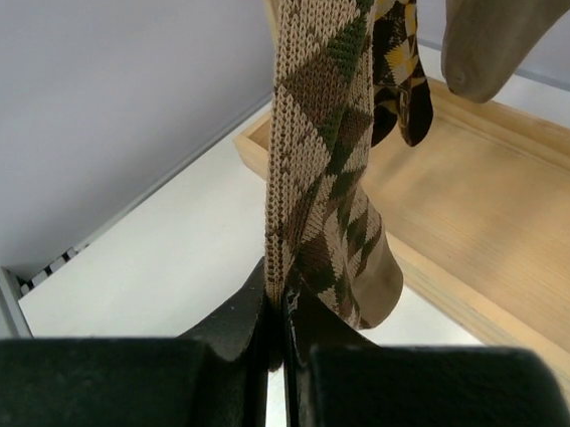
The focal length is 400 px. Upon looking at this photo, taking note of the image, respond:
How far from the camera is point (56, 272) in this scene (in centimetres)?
53.8

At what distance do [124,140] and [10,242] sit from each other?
0.215 meters

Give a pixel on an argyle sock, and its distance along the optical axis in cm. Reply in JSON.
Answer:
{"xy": [317, 118], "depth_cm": 10.3}

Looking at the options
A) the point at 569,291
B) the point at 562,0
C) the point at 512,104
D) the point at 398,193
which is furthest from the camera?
the point at 512,104

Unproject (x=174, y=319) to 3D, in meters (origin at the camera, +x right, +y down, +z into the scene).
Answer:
(-0.127, 0.122, 0.452)

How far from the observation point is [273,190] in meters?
0.102

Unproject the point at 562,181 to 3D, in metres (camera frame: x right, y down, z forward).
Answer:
(0.310, -0.036, 0.433)

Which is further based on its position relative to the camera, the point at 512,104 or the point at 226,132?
the point at 226,132

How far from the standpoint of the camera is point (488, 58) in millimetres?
329

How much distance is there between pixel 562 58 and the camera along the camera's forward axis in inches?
20.47

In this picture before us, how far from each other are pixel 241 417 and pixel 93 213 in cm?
63.4

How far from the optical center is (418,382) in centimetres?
3.2

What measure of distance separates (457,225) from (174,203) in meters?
0.373

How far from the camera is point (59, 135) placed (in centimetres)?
52.4

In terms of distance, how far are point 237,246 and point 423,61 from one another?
1.368 feet

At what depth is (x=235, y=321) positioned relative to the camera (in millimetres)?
89

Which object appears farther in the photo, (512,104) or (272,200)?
(512,104)

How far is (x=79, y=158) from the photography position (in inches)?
21.94
